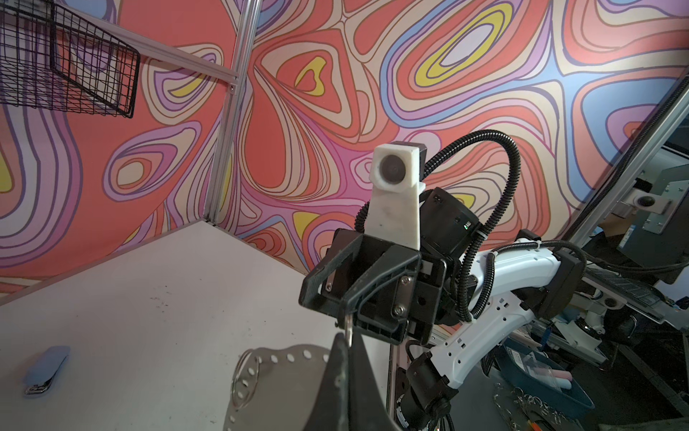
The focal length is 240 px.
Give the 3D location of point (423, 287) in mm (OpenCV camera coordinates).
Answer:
(62, 57, 194)

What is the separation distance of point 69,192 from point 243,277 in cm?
38.8

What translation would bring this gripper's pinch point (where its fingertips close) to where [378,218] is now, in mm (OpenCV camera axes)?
(30, -45, 128)

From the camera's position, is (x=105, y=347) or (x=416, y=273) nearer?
(x=416, y=273)

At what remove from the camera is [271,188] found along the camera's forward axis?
2.648 feet

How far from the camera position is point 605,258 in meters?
0.667

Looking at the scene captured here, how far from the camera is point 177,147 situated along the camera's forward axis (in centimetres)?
65.8

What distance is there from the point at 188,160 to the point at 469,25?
811 mm

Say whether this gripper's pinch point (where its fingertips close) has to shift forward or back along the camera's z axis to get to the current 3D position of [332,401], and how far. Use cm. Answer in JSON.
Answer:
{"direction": "back", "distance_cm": 3.1}

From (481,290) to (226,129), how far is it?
796 millimetres

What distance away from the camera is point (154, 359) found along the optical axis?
1.414ft

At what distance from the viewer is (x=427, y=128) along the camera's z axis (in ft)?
2.106

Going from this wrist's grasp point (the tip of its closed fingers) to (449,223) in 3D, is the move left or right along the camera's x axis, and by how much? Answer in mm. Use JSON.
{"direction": "right", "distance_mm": 112}

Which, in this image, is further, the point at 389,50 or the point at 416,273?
the point at 389,50

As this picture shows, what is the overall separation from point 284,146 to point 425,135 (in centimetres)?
42.3

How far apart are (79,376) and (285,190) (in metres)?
0.564

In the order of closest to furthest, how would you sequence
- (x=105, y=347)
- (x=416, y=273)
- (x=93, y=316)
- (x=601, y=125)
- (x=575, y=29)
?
(x=416, y=273)
(x=105, y=347)
(x=93, y=316)
(x=575, y=29)
(x=601, y=125)

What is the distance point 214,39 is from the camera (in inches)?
24.49

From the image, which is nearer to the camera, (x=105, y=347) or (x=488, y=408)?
(x=105, y=347)

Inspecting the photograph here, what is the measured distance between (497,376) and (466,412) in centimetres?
21.9

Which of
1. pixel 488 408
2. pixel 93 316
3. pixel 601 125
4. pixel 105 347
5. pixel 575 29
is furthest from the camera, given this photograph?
pixel 488 408

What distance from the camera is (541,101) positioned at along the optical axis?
573mm

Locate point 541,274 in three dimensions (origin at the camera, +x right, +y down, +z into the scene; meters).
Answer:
(0.316, 0.095, 0.390)

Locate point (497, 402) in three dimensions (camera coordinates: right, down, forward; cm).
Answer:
(39.7, 46.8, 63.0)

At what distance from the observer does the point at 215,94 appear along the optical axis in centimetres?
69.8

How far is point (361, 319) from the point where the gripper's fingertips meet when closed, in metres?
0.069

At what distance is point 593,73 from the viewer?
21.21 inches
